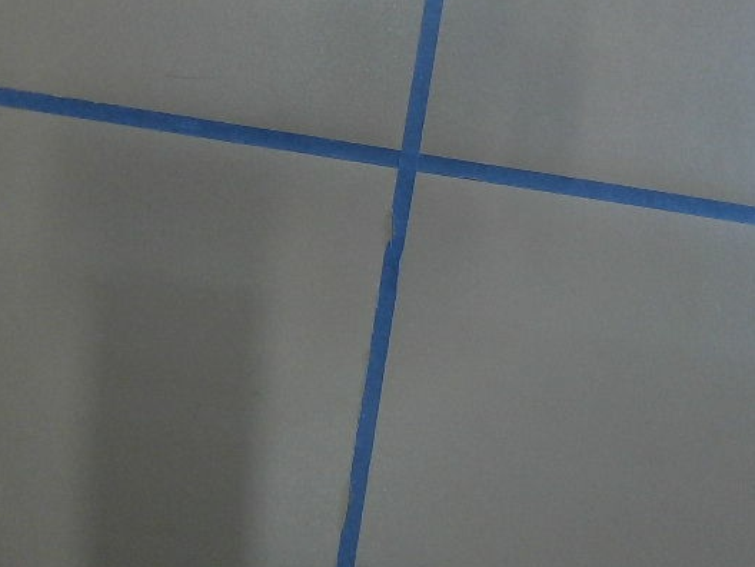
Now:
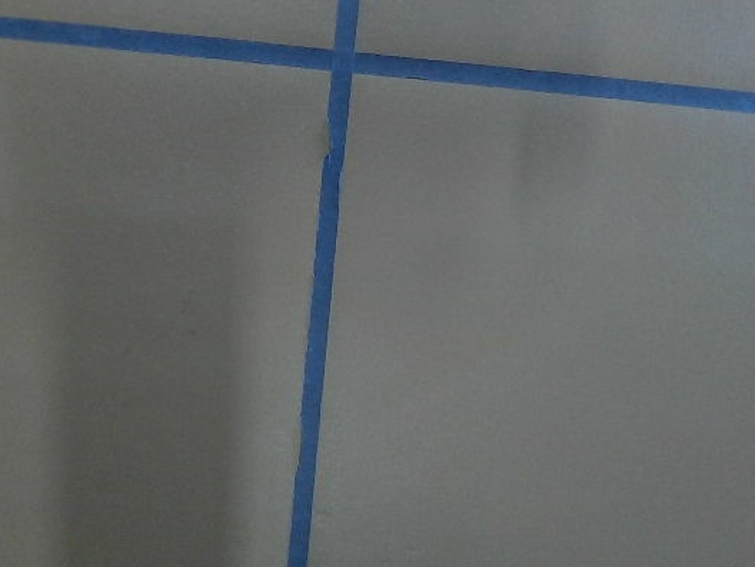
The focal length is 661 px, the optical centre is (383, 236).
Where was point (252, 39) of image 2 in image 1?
[330, 137]
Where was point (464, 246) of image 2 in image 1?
[505, 330]
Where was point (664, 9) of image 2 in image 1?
[690, 132]
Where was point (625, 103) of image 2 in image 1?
[653, 211]
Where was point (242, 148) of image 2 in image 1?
[314, 231]
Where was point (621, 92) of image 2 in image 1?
[650, 201]
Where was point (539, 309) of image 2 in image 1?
[570, 391]
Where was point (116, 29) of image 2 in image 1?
[212, 121]
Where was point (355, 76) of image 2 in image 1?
[418, 174]
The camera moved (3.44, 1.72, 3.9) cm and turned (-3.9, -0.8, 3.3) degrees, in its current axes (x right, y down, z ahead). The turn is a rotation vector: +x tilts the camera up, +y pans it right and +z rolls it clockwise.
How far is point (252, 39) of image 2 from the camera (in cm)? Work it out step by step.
Same point in image 1: (330, 137)
Lens distortion: small
Corrected for the turn = (330, 137) rotated by (3.9, 0.8, -3.3) degrees = (332, 94)
Parallax in x = 332 - 252 = 80 px
Pixels from centre = 332 - 383 = -51 px
Depth = (focal length · move right - pixels from centre · move ahead) / parallax = (661 · 3.44 - (-51) · 3.9) / 80 = (2273.84 - (-198.9)) / 80 = 2472.74 / 80 = 30.9 cm
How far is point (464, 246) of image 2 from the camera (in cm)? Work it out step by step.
Same point in image 1: (505, 330)
Lens distortion: small
Corrected for the turn = (505, 330) rotated by (3.9, 0.8, -3.3) degrees = (518, 277)
Parallax in x = 518 - 464 = 54 px
Pixels from centre = 518 - 383 = 135 px
Depth = (focal length · move right - pixels from centre · move ahead) / parallax = (661 · 3.44 - 135 · 3.9) / 54 = (2273.84 - 526.5) / 54 = 1747.34 / 54 = 32.4 cm
